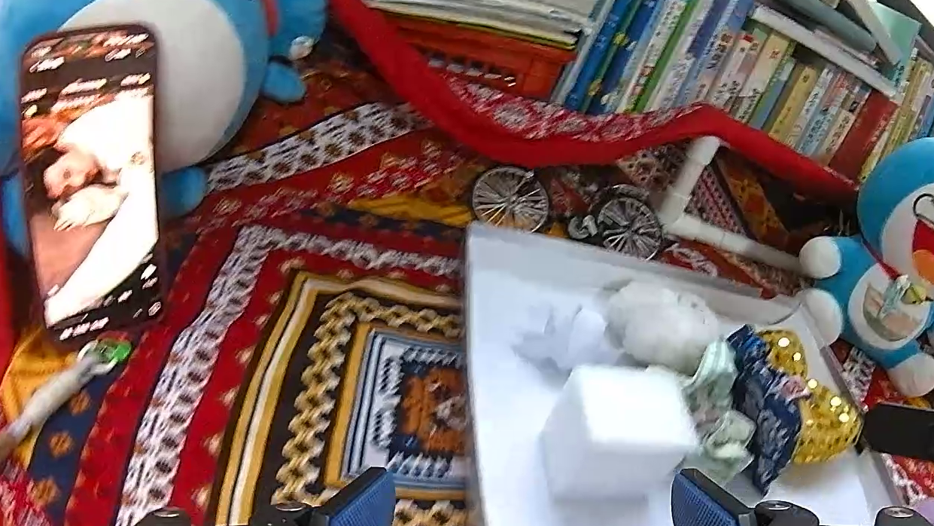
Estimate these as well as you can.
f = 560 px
[request] Quick check: width of the white box seen at x=617, y=432?
[reply] 7.9 cm
[request] Please compute the straight-line distance between the orange crate seen at x=500, y=61 and the white box seen at x=617, y=432.
[reply] 31.1 cm
